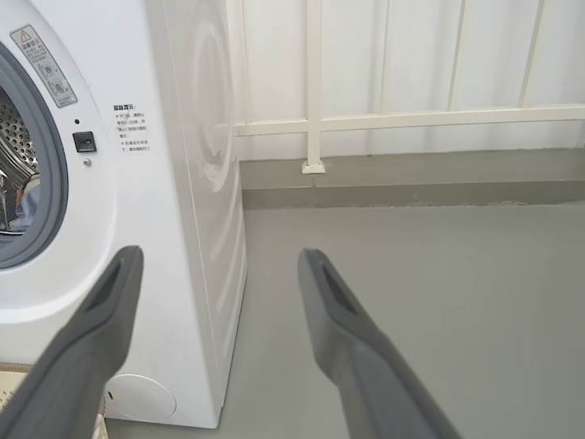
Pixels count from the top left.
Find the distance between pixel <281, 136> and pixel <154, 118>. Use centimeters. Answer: 88.2 cm.
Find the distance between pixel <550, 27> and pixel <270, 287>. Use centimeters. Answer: 95.9 cm.
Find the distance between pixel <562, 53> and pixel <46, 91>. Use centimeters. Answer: 123.6 cm.
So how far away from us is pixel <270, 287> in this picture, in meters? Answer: 0.851 m.
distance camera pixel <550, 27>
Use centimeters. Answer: 107.9 cm.
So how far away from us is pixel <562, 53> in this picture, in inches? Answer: 43.6 in.
